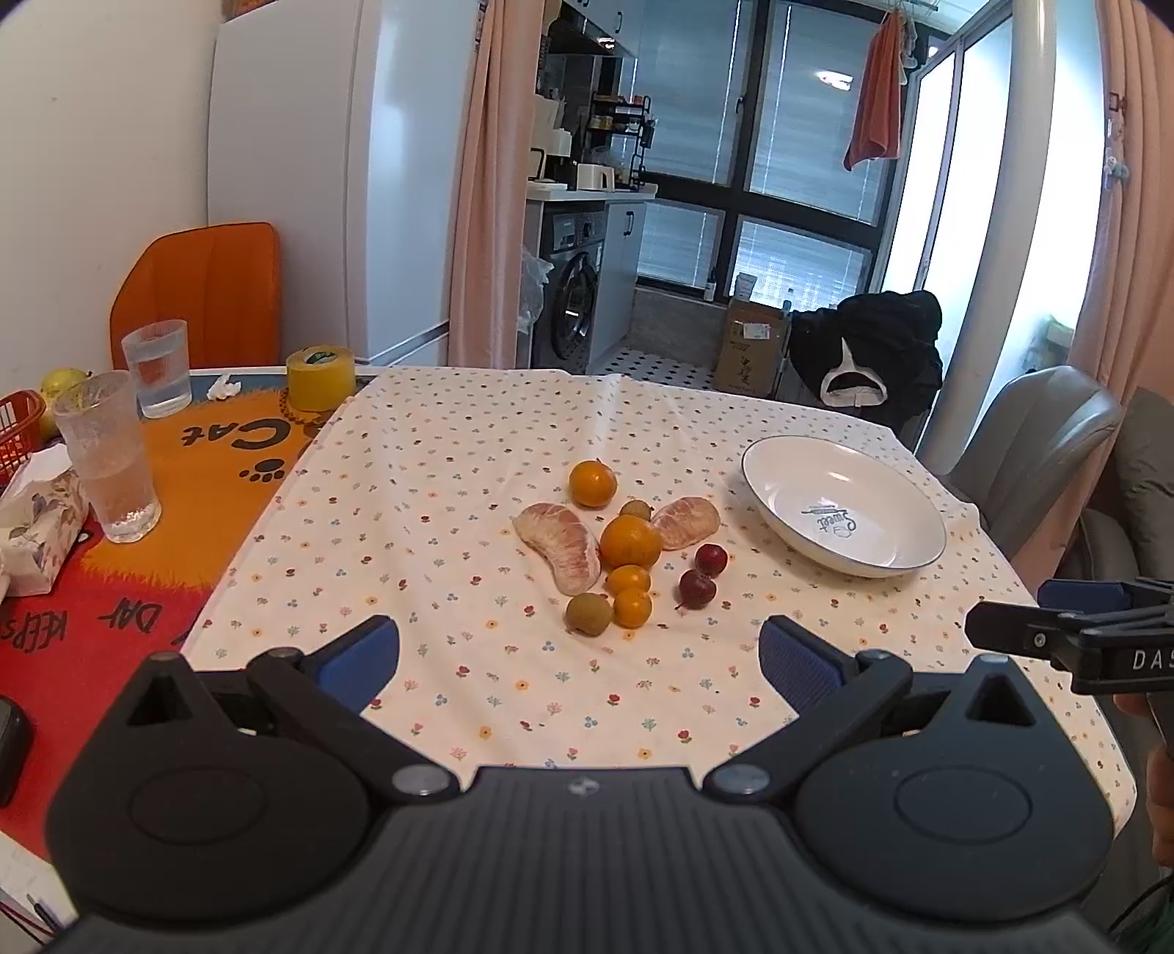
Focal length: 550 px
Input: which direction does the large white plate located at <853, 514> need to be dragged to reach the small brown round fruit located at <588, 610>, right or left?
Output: left
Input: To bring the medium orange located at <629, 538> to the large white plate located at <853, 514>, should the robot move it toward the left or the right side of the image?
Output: right
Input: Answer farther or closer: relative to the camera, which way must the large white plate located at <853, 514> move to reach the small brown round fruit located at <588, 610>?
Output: closer
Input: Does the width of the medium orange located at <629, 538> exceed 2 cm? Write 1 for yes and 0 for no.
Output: 1
